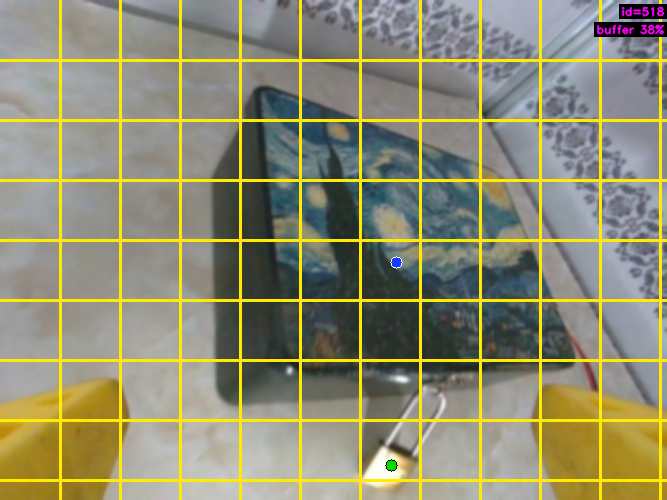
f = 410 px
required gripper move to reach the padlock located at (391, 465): right 4 cm, down 16 cm, forward 10 cm
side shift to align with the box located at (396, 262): right 4 cm
